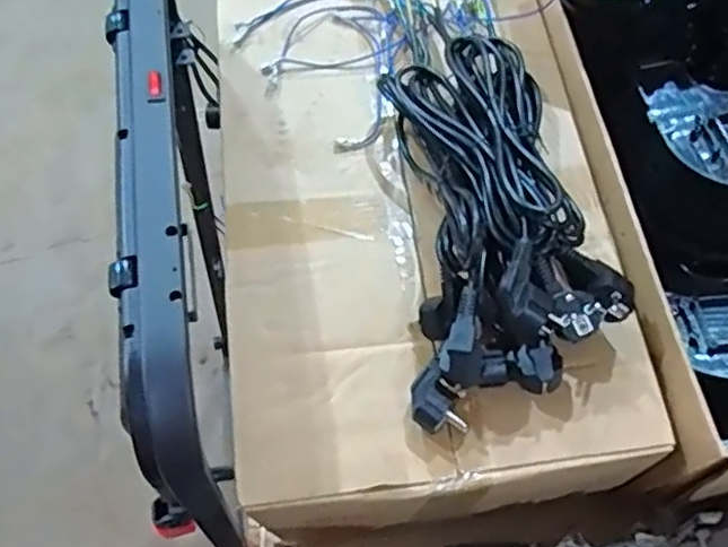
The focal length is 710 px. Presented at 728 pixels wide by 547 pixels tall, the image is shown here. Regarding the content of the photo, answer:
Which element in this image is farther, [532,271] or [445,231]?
[445,231]

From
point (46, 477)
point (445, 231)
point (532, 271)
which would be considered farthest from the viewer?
point (46, 477)

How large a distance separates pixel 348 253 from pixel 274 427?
6.72 inches

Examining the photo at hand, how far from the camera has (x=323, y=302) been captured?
623 millimetres

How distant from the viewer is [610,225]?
2.060 feet

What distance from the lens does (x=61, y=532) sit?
151.3cm

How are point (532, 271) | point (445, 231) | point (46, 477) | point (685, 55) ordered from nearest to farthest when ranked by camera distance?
point (532, 271)
point (445, 231)
point (685, 55)
point (46, 477)

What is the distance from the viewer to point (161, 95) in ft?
1.808

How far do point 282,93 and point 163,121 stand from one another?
20.0 cm

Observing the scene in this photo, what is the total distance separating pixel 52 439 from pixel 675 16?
57.65 inches

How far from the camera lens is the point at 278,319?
2.013 ft

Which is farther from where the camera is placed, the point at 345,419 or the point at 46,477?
the point at 46,477

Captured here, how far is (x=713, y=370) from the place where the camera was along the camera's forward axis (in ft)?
1.958

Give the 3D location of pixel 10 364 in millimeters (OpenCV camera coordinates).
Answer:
(-800, 206, 1627)

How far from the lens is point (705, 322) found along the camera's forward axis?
629mm

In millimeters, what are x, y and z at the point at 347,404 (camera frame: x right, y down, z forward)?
(-14, 106, 581)

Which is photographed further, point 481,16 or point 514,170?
point 481,16

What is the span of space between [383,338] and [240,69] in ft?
1.069

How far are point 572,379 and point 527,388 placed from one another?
0.128 ft

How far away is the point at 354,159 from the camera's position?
0.685 meters

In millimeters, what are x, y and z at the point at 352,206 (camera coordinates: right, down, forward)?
(-10, -63, 667)

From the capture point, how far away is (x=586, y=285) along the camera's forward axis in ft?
1.819

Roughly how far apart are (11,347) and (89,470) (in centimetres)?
36.1
